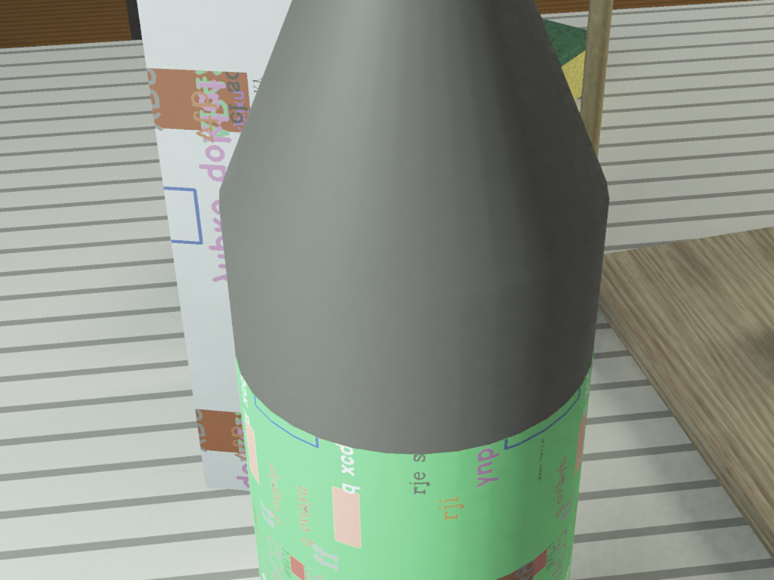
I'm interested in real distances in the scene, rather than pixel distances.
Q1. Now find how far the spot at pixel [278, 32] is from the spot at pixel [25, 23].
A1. 297.4 centimeters

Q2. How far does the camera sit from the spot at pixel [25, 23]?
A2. 309.0 centimeters

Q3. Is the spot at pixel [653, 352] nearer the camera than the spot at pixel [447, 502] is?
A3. no

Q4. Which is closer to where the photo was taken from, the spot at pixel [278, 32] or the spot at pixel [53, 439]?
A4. the spot at pixel [278, 32]

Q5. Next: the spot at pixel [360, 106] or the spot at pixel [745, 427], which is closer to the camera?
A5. the spot at pixel [360, 106]

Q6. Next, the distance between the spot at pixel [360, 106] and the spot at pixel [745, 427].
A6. 28.4 centimeters

